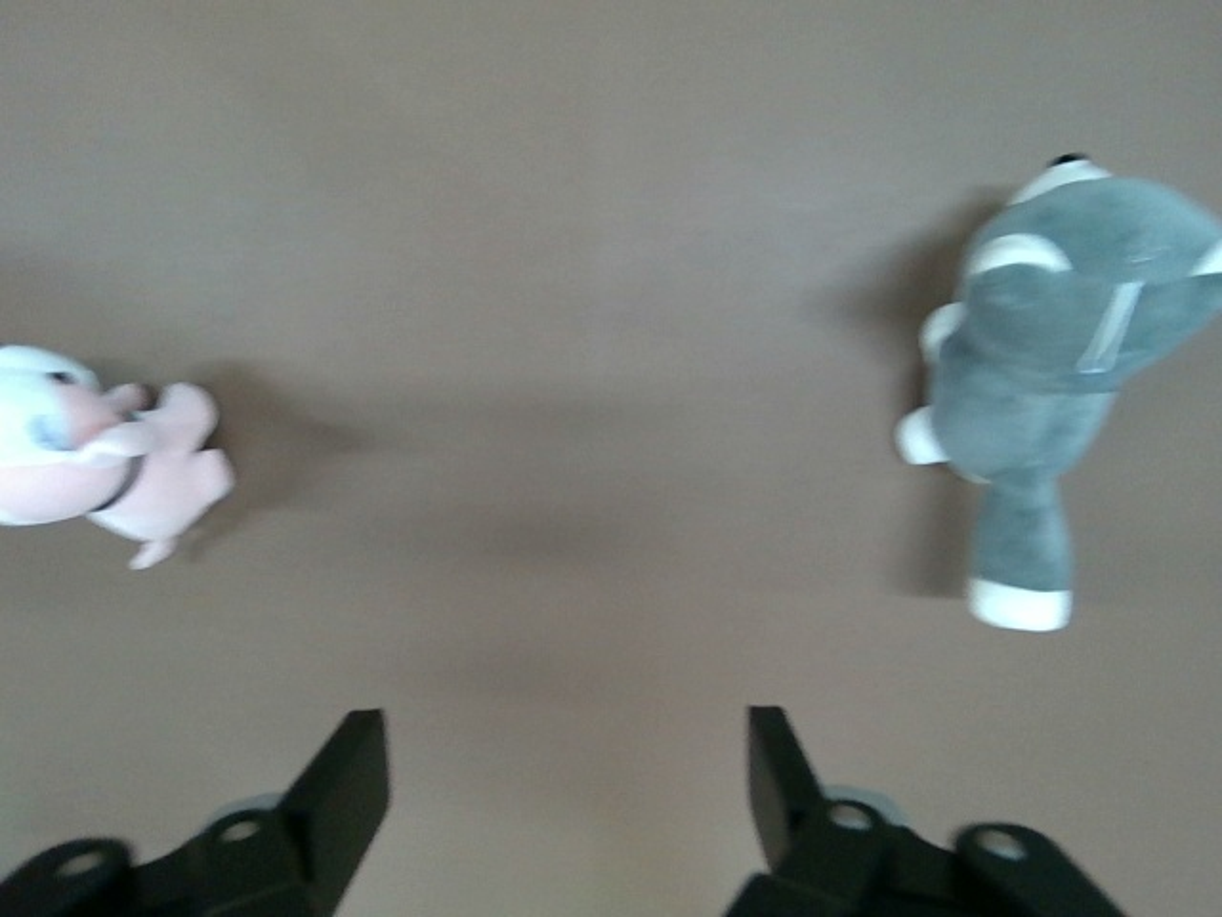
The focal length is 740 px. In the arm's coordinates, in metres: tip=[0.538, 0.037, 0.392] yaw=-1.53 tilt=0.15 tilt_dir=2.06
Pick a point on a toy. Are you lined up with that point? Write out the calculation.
Toy: at (1093, 276)
Going straight down, the gripper lands at: (665, 446)
Error right in the picture: about 0.216 m
Error up in the picture: about 0.109 m
Picture right, in the arm's axes = (cos(yaw), sin(yaw)) = (cos(-1.53), sin(-1.53)) = (0.041, -0.999)
Picture up, in the arm's axes = (-sin(yaw), cos(yaw)) = (0.999, 0.041)
Move = error right * picture right + error up * picture up = 0.216 * (0.041, -0.999) + 0.109 * (0.999, 0.041) = (0.118, -0.211) m
Target = tip + move = (0.538, 0.037) + (0.118, -0.211) = (0.656, -0.174) m
Distance to move = sqrt(0.118^2 + (-0.211)^2) = 0.242 m
Lined up (within 0.02 m)? 0.242 >= 0.02, so no
